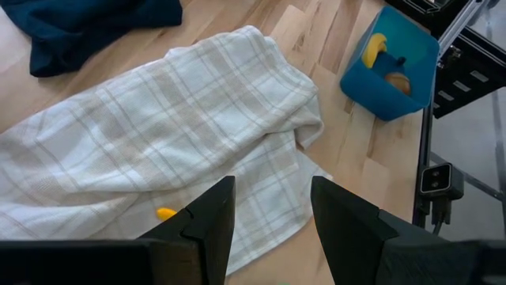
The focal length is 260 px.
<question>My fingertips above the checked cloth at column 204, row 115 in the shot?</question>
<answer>no</answer>
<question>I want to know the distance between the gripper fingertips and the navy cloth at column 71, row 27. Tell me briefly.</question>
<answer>approx 319 mm</answer>
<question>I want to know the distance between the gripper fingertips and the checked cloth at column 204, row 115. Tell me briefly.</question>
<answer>approx 219 mm</answer>
